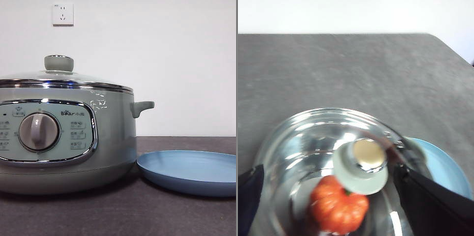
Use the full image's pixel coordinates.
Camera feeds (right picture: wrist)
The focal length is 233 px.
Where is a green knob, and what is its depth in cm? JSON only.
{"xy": [362, 165], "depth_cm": 25.0}
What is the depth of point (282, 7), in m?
0.699
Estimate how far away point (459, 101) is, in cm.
75.8
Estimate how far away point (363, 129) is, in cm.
37.8
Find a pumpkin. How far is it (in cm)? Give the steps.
Location: (336, 209)
Edge pixels: (311, 193), (361, 224)
Span in the image = √((361 − 311)² + (224 − 193)²) = 59 px
Real span ≈ 7.6 cm
Distance from the camera = focal length × real span ÷ span in the image = 233 × 7.6 ÷ 59 = 30.0 cm
